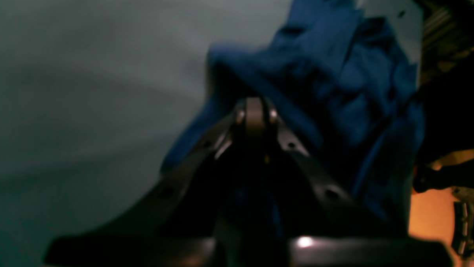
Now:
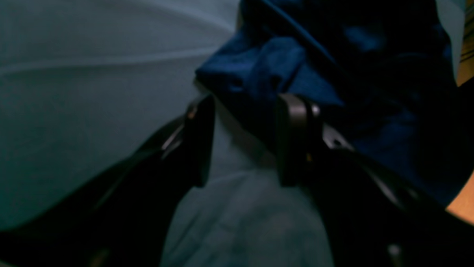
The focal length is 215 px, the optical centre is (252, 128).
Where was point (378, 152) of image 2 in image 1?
hidden
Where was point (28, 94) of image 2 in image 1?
out of view
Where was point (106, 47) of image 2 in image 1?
[25, 144]
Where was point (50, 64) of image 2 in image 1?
out of view
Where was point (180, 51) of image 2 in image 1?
[138, 133]
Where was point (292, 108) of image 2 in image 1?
moved
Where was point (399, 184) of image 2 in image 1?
on the gripper
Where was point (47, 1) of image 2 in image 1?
out of view
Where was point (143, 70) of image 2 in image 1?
[88, 173]
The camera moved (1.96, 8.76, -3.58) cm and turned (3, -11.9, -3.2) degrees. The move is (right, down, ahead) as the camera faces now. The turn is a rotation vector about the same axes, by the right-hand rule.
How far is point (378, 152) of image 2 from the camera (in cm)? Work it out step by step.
Same point in image 1: hidden, so can't triangulate
Depth ≈ 21.2 cm
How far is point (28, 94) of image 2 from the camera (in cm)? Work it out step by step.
Same point in image 1: out of view, so can't triangulate
Depth ≈ 17.2 cm
